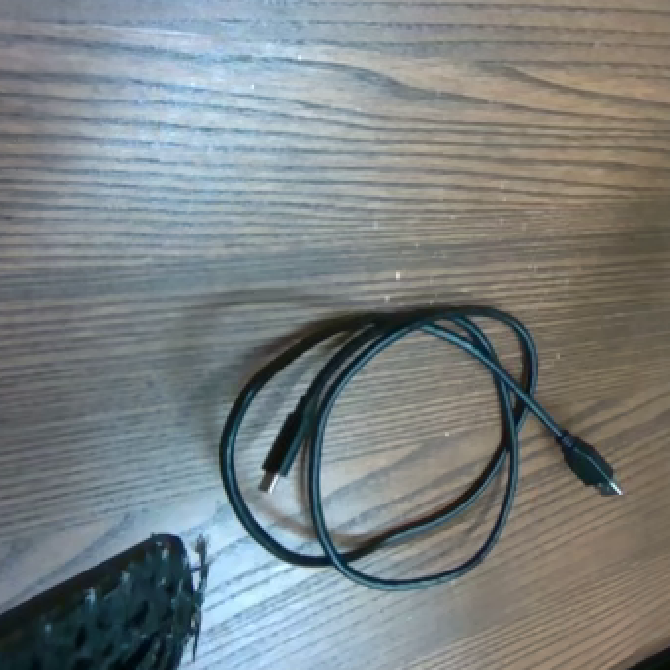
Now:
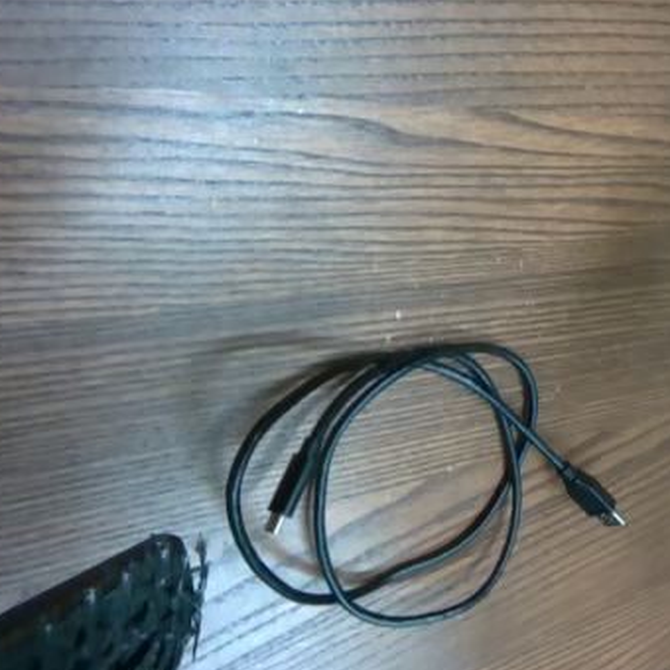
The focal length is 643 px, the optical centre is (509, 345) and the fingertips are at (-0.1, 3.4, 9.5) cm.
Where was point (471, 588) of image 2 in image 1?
[466, 554]
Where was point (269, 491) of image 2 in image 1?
[263, 451]
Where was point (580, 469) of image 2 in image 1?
[578, 438]
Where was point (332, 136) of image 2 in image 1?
[332, 86]
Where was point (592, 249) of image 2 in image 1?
[596, 214]
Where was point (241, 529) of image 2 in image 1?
[235, 488]
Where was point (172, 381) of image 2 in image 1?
[165, 335]
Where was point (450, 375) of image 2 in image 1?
[449, 338]
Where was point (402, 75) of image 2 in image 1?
[406, 24]
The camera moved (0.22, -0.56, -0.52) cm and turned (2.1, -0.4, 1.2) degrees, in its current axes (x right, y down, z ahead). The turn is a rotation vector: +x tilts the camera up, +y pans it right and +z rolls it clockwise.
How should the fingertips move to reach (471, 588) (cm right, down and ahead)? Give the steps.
Same point in image 1: (466, 554)
Lens distortion: small
With the camera's turn undone = (466, 554) rotated by (-2.1, 0.4, -1.2) degrees = (475, 581)
Shift in y = 581 - 588 = -7 px, too small to triangulate
Estimated depth ≈ 32.7 cm
Right of the camera = (x - centre x) · depth / focal length = (471 - 509) · 32.7 / 643 = -1.9 cm
Down from the camera = (y - centre y) · depth / focal length = (588 - 345) · 32.7 / 643 = 12.4 cm
From the fingertips = (right, down, depth) - fingertips = (-1.9, 12.4, 32.7) - (-0.1, 3.4, 9.5) = (-1.8, 9.0, 23.2) cm
Between the fingers? no
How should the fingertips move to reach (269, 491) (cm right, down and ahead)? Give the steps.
Same point in image 1: (263, 451)
Lens distortion: small
With the camera's turn undone = (263, 451) rotated by (-2.1, 0.4, -1.2) degrees = (269, 480)
Shift in y = 480 - 491 = -11 px
Pixels from centre = 480 - 345 = 135 px
Depth = (focal length · move down - pixels from centre · move ahead) / shift = (643 · (-0.56) - 135 · (-0.52)) / (-11) = (-360.08 - (-70.2)) / (-11) = -289.88 / (-11) = 26.4 cm
Right of the camera = (x - centre x) · depth / focal length = (269 - 509) · 26.4 / 643 = -9.9 cm
Down from the camera = (y - centre y) · depth / focal length = (491 - 345) · 26.4 / 643 = 6.0 cm
From the fingertips = (right, down, depth) - fingertips = (-9.9, 6.0, 26.4) - (-0.1, 3.4, 9.5) = (-9.8, 2.6, 16.9) cm
Between the fingers? no
